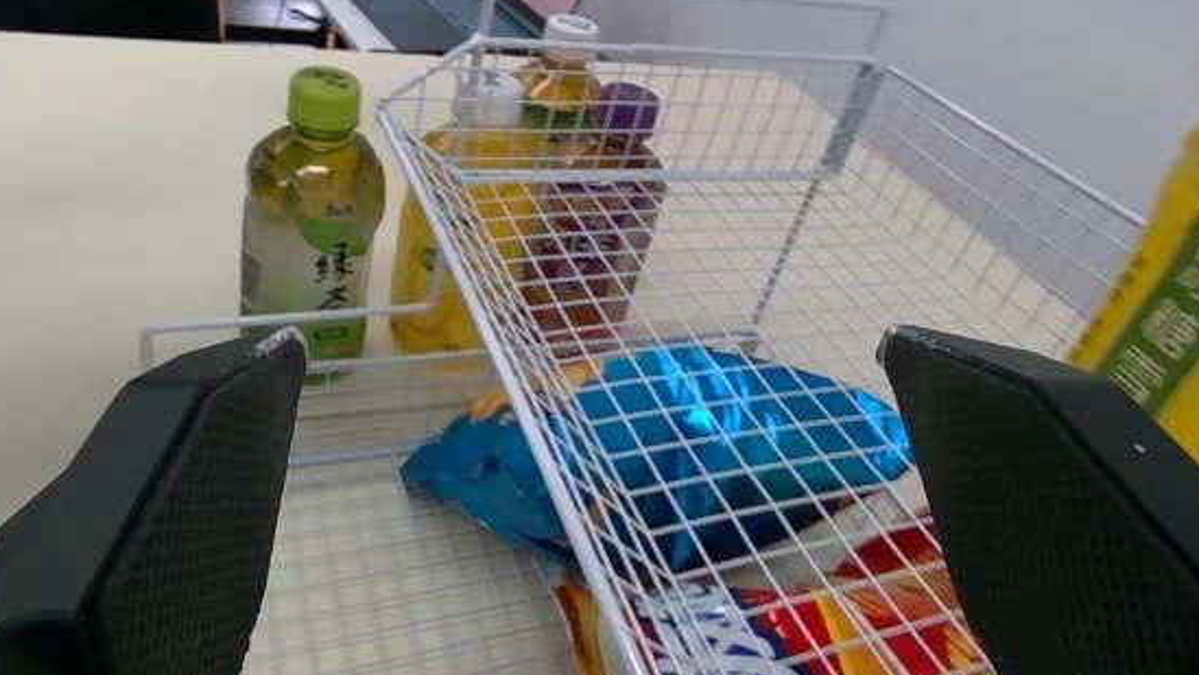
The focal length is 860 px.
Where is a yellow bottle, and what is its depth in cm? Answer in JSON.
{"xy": [1158, 337], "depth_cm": 17.8}
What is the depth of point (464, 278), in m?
0.219
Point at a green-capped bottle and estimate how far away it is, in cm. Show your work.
Position in the image: (315, 206)
Opposite edges: (309, 312), (320, 69)
Size in pixels = √((320 − 309)² + (312 − 69)²) = 243 px
Real size ≈ 10.6 cm
Depth = focal length × real size / size in pixels = 860 × 10.6 / 243 = 37.5 cm
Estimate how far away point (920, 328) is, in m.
0.101
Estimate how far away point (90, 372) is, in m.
0.388
